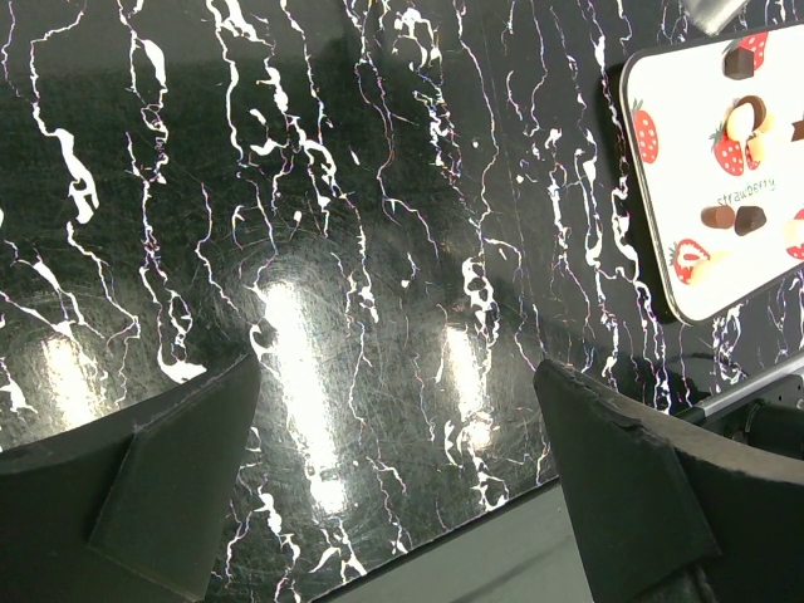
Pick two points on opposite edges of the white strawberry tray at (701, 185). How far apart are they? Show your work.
Physical size ≈ 26.7 cm
Edge pixels: (708, 40), (755, 291)
Size in the image = √((755 − 708)² + (291 − 40)²) = 255 px
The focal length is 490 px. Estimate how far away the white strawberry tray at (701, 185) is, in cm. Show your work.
Distance = focal length × physical size / size in the image = 490 × 26.7 / 255 = 51.3 cm
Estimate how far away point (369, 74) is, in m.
0.348
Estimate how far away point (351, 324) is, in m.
0.344
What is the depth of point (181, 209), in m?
0.297
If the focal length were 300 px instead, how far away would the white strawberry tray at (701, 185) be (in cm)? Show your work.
Distance = focal length × physical size / size in the image = 300 × 26.7 / 255 = 31.4 cm
